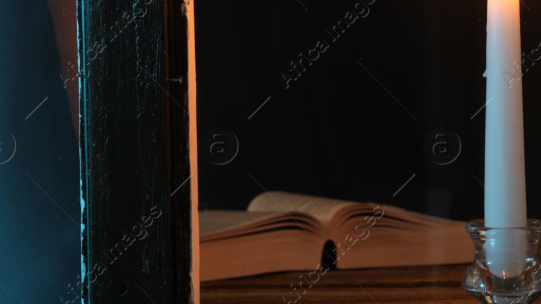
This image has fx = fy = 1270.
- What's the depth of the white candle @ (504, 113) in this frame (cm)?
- 75.7 cm
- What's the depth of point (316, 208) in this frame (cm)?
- 93.3 cm
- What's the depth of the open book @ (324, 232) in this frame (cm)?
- 91.4 cm
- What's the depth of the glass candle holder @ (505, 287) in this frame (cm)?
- 76.4 cm
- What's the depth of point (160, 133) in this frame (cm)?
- 73.6 cm
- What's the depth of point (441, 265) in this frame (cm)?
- 91.3 cm
